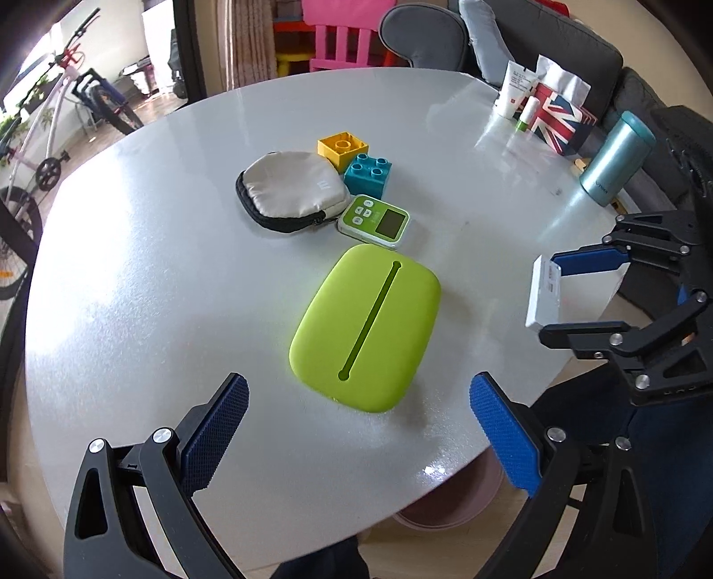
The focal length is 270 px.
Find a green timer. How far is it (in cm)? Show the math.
Pixel: (374, 221)
Edges: (345, 211), (403, 233)
Apparent size = sqrt((403 - 345)^2 + (233 - 211)^2) = 62 px
Physical size: about 4.5 cm
Distance = focal length * physical size / apparent size = 270 * 4.5 / 62 = 19.6 cm
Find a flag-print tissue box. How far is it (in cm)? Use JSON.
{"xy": [561, 120], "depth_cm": 28.1}
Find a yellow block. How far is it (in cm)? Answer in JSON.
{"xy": [342, 147], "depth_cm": 20.3}
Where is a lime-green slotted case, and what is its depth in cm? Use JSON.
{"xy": [365, 330], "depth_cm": 14.4}
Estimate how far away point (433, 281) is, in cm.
16.5
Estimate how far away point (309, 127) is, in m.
0.255
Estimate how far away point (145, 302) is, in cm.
15.3
